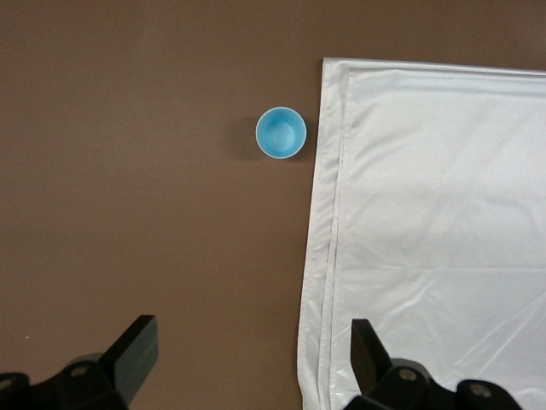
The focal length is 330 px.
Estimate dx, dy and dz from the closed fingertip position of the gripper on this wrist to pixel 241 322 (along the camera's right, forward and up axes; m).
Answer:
(-0.054, 0.461, -0.153)

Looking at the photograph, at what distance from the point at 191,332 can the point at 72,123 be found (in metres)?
0.434

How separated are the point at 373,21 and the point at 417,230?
371 mm

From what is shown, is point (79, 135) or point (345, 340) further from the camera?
point (345, 340)

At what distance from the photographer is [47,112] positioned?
0.570 m

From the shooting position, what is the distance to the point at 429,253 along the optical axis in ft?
1.997

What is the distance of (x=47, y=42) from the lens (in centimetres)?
55.5

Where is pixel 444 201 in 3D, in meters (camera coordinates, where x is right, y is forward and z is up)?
(0.306, 0.596, 0.014)

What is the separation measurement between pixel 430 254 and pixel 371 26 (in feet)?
1.364

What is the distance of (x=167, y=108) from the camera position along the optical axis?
572 mm

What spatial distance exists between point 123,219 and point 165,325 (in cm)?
21.5

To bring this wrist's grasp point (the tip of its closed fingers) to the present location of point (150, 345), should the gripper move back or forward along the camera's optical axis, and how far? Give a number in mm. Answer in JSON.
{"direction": "back", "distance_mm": 20}

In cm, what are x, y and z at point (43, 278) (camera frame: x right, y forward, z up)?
(-43.1, 61.0, -13.0)

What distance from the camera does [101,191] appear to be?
23.21 inches

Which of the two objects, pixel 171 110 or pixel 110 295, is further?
pixel 110 295

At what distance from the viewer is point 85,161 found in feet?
1.911

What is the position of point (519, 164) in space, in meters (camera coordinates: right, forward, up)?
(0.438, 0.588, 0.079)

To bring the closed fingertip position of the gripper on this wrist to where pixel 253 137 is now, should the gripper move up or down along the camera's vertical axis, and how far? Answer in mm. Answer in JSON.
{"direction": "up", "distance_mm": 186}

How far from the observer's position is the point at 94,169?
584 millimetres

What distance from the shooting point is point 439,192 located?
0.594 metres

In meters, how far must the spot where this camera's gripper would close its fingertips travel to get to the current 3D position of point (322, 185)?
0.449

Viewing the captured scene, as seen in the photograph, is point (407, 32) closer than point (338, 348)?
Yes

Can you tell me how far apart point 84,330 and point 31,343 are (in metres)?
0.104

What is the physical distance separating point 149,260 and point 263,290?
21.7cm

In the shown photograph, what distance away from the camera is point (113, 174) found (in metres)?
0.586
